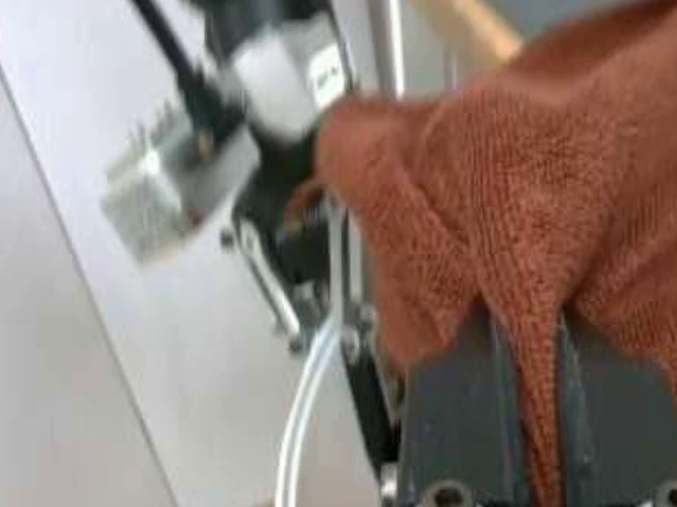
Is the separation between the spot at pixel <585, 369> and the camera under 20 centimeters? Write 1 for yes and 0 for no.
1

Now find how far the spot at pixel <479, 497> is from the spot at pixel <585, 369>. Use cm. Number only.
2.7

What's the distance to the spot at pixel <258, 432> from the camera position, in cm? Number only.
112.9

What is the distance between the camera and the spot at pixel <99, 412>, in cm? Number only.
101.4

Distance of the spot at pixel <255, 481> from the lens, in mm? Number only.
1163

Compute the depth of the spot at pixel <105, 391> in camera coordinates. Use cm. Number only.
100.8

